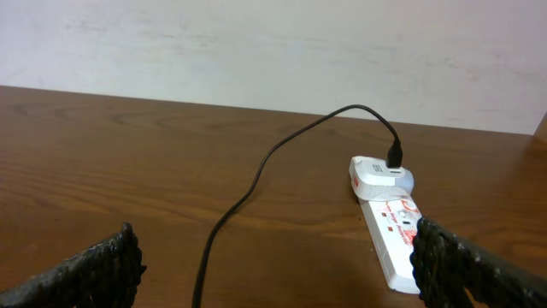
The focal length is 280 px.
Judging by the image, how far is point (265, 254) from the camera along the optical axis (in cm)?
29.4

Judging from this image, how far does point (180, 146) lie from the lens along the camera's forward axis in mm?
469

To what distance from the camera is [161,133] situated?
1.651 feet

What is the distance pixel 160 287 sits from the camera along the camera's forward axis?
0.837 ft

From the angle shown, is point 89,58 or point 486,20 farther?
point 89,58

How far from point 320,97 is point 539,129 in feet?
1.587

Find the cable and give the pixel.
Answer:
(255, 181)

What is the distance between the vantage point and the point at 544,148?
0.552 metres

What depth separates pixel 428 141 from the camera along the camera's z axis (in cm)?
54.4

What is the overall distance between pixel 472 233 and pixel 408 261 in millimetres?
136

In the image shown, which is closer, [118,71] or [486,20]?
[486,20]

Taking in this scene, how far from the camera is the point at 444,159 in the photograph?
0.489m

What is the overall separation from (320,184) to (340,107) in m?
0.264

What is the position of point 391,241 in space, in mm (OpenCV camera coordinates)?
(125, 93, 287)

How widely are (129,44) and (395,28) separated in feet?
1.732

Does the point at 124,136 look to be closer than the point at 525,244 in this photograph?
No

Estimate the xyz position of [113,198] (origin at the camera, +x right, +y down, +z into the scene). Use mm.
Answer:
(-202, 58, 354)

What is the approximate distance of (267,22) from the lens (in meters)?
0.531
